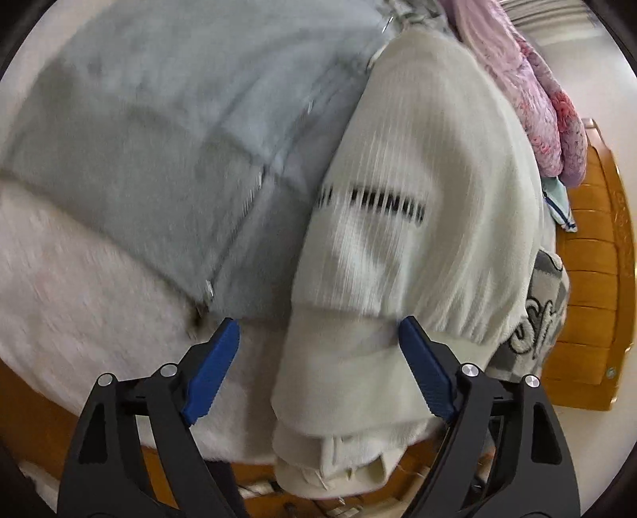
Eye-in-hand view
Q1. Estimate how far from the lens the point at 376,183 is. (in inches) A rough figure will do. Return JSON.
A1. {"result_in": 4}

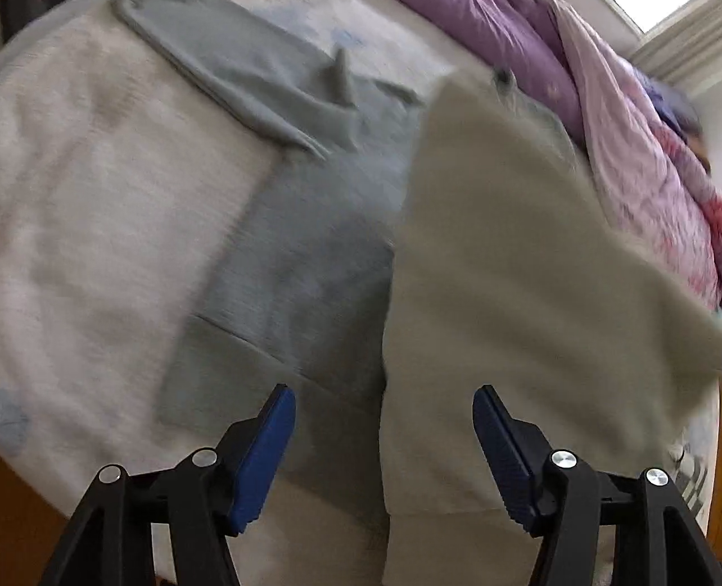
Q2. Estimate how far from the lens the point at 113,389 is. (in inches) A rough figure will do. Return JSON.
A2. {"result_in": 7}

